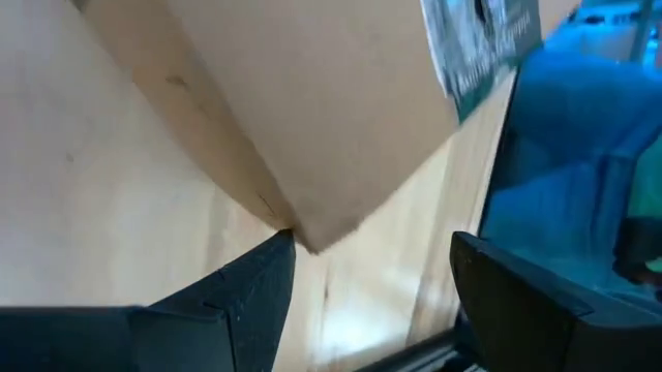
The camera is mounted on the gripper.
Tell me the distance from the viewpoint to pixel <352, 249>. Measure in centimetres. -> ~26.4 centimetres.
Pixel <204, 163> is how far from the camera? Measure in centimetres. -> ~17.3 centimetres.
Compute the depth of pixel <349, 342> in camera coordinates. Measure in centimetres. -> ~28.7 centimetres.
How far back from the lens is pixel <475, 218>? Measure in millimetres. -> ~384 millimetres.
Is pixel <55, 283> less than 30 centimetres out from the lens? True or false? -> True.
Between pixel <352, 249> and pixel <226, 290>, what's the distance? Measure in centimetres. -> ~20.3 centimetres.
